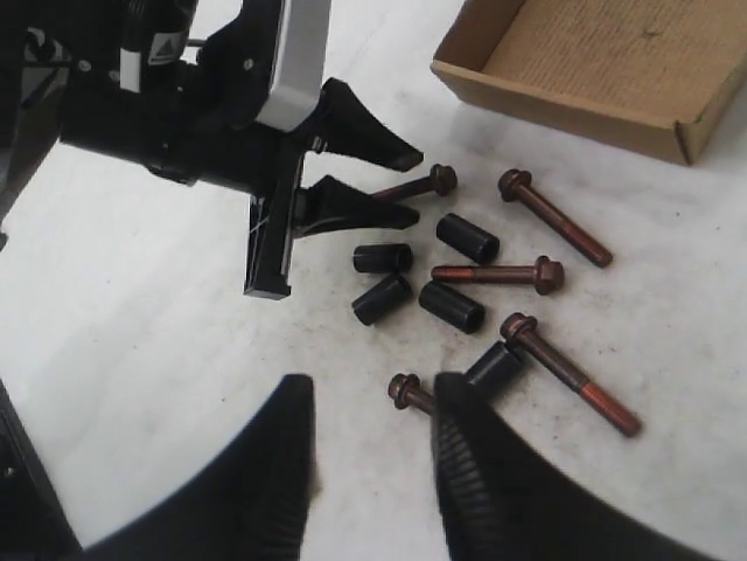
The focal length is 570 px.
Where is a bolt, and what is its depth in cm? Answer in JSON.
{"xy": [515, 186], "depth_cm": 31.3}
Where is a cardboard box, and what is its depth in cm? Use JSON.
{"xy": [642, 76], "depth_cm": 30.8}
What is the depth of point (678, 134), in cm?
25.8
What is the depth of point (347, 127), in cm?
31.5
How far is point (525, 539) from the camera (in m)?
0.063
